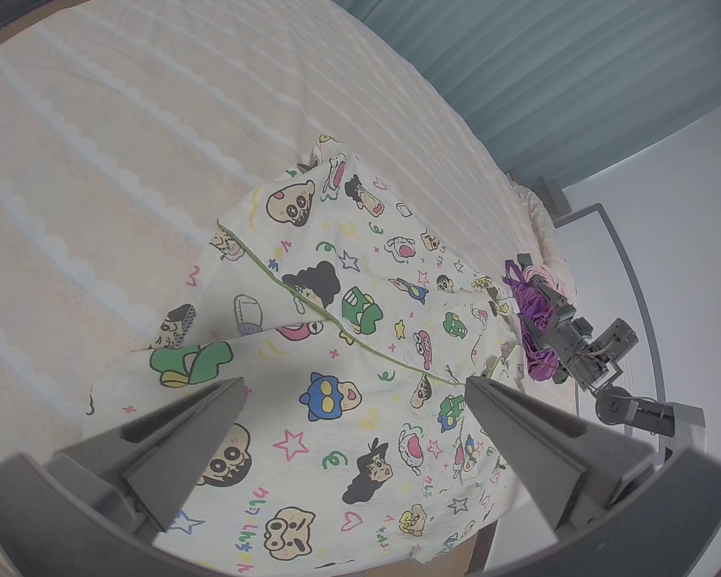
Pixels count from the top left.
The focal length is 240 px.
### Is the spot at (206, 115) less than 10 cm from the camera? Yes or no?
No.

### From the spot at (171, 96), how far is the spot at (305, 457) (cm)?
36.0 cm.

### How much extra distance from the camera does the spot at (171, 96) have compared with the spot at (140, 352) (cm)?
4.7 cm.

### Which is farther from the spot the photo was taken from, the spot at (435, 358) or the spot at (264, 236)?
The spot at (435, 358).

